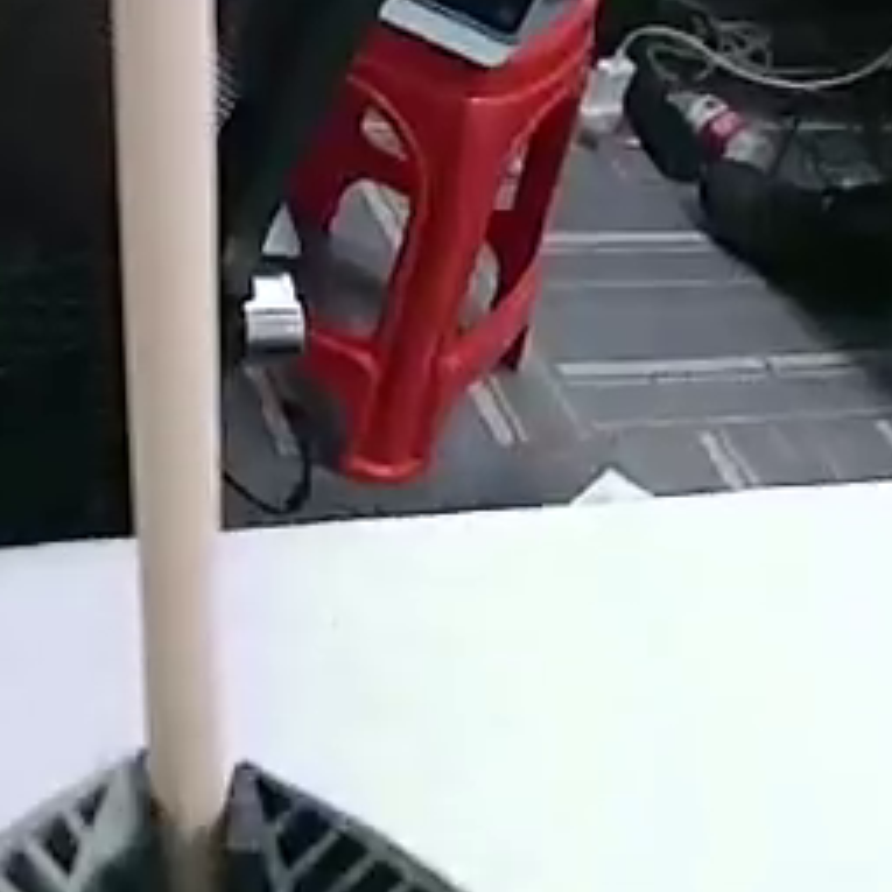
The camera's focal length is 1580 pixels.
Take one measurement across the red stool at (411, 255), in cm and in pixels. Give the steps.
Actual span ≈ 40.7 cm
Endpoints: (359, 478), (457, 59)
Apparent span = √((457 − 359)² + (478 − 59)²) = 430 px
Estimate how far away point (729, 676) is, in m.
0.456
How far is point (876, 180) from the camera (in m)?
2.001
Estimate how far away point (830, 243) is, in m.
1.878
